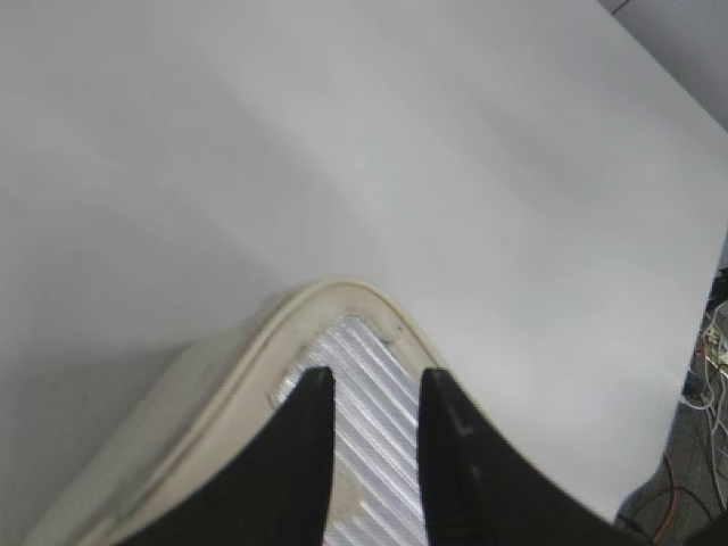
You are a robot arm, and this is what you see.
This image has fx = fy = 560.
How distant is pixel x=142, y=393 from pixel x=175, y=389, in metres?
0.013
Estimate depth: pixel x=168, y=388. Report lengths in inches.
9.2
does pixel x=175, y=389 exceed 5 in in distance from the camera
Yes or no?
yes
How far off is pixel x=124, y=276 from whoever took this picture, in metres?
0.237
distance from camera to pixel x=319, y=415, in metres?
0.095
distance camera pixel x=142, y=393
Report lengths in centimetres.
23.0
